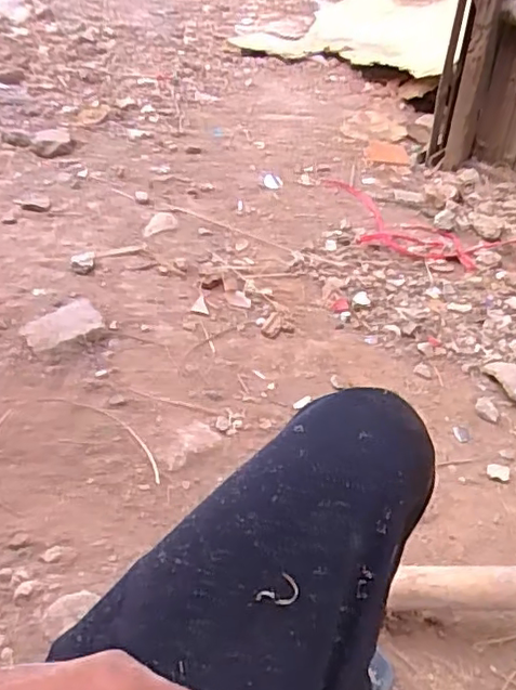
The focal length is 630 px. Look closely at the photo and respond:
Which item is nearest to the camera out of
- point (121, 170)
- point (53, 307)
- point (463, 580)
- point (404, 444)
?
point (404, 444)

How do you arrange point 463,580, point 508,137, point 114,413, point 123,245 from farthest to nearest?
point 508,137 > point 123,245 > point 114,413 > point 463,580

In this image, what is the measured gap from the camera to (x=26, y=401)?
3.491 feet

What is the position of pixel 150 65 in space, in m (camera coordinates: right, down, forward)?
(-0.412, -1.080, 2.477)

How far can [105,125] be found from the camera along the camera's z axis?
73.53 inches

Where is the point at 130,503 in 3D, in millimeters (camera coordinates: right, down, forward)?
(-182, 227, 926)

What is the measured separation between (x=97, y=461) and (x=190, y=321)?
363mm

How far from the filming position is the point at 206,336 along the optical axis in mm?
1217

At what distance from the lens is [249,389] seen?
111.5 centimetres

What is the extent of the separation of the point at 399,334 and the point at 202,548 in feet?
3.144

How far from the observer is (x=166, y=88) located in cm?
217.7

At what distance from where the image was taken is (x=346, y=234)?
61.09 inches

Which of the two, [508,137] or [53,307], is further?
[508,137]

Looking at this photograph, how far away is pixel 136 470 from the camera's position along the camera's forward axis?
961mm

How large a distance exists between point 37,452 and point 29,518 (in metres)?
0.124

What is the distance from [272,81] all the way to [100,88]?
0.620 meters

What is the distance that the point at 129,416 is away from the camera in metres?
1.045

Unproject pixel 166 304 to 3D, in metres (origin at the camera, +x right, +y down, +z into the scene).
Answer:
(-0.181, -0.080, 1.274)

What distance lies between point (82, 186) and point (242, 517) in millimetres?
1390

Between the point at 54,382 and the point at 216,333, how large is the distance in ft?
1.006

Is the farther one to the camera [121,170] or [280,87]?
[280,87]

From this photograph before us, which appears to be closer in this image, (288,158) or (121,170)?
(121,170)

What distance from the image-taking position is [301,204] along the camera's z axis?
65.93 inches
